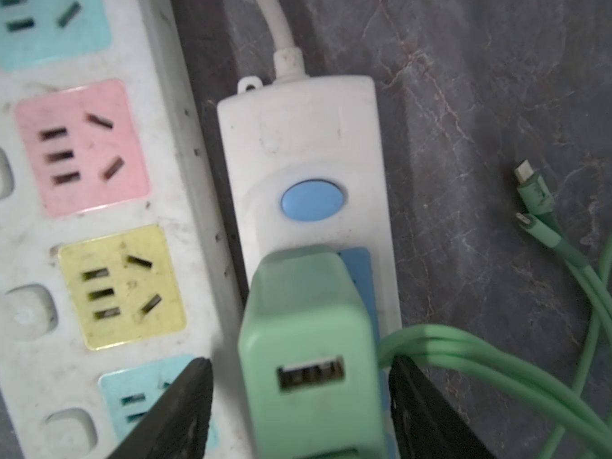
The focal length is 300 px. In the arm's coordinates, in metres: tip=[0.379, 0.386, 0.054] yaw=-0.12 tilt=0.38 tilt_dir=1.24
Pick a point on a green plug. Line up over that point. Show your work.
Green plug: at (308, 323)
Going straight down, the gripper lands at: (304, 382)
Gap right in the picture ≈ -0.002 m
Gap up in the picture ≈ 0.031 m
Picture right, in the arm's axes = (cos(yaw), sin(yaw)) = (cos(-0.12), sin(-0.12)) = (0.993, -0.120)
Picture up, in the arm's axes = (-sin(yaw), cos(yaw)) = (0.120, 0.993)
Move = gap right * picture right + gap up * picture up = -0.002 * (0.993, -0.120) + 0.031 * (0.120, 0.993) = (0.002, 0.031) m
Target = tip + move = (0.379, 0.386) + (0.002, 0.031) = (0.381, 0.417) m
Length of the move = sqrt(0.002^2 + 0.031^2) = 0.031 m
Lined up before moving (within 0.02 m)? 0.031 >= 0.02, so no
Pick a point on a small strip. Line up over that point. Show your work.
Small strip: at (299, 136)
Going straight down, the gripper lands at: (304, 382)
Gap right in the picture ≈ -0.002 m
Gap up in the picture ≈ 0.072 m
Picture right, in the arm's axes = (cos(yaw), sin(yaw)) = (cos(-0.12), sin(-0.12)) = (0.993, -0.120)
Picture up, in the arm's axes = (-sin(yaw), cos(yaw)) = (0.120, 0.993)
Move = gap right * picture right + gap up * picture up = -0.002 * (0.993, -0.120) + 0.072 * (0.120, 0.993) = (0.007, 0.072) m
Target = tip + move = (0.379, 0.386) + (0.007, 0.072) = (0.386, 0.458) m
Length of the move = sqrt(0.007^2 + 0.072^2) = 0.072 m
Lined up before moving (within 0.02 m)? 0.072 >= 0.02, so no
